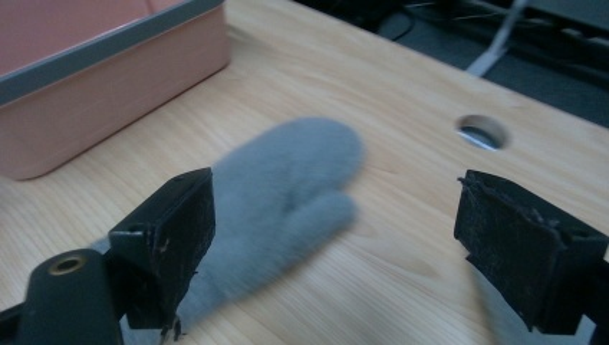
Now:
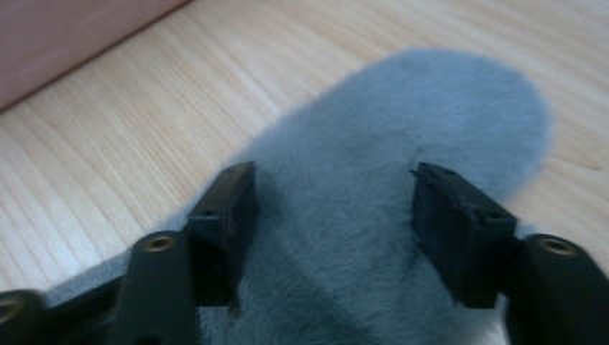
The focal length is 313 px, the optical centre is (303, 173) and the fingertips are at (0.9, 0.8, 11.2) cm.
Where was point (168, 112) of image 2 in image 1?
[170, 155]
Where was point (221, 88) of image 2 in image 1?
[200, 141]
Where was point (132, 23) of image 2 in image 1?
[148, 108]
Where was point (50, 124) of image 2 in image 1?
[102, 164]
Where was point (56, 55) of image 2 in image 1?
[107, 127]
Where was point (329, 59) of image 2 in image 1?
[261, 124]
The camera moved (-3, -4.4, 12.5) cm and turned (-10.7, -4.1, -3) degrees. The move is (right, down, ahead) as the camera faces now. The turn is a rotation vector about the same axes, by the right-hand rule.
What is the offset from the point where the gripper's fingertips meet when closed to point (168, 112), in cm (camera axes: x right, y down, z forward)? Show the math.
In image 1: (170, 155)
Lens distortion: small
With the camera's turn undone = (170, 155) rotated by (10.7, 4.1, 3) degrees = (195, 90)
Disparity in x = 195 − 168 = 27 px
Pixels from centre = 195 − 303 = -108 px
Depth = (focal length × move right − pixels from centre × move ahead) ÷ disparity = (313 × (-3) − (-108) × 12.5) ÷ 27 = (-939 − (-1350)) ÷ 27 = 411 ÷ 27 = 15.2 cm
Right of the camera = (x − centre x) × depth ÷ focal length = (168 − 303) × 15.2 ÷ 313 = -6.6 cm
Down from the camera = (y − centre y) × depth ÷ focal length = (112 − 173) × 15.2 ÷ 313 = -3.0 cm
Offset = (right, down, depth) − fingertips = (-6.6, -3.0, 15.2) − (0.9, 0.8, 11.2) = (-7.5, -3.8, 4.0) cm
Between the fingers? no
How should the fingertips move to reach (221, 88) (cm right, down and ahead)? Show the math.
In image 1: (200, 141)
Lens distortion: small, but the shift is too small to rely on once the turn is undone
Depth by eye ≈ 16.3 cm
Right of the camera = (x − centre x) × depth ÷ focal length = (221 − 303) × 16.3 ÷ 313 = -4.3 cm
Down from the camera = (y − centre y) × depth ÷ focal length = (88 − 173) × 16.3 ÷ 313 = -4.4 cm
Offset = (right, down, depth) − fingertips = (-4.3, -4.4, 16.3) − (0.9, 0.8, 11.2) = (-5.2, -5.2, 5.1) cm
Between the fingers? no
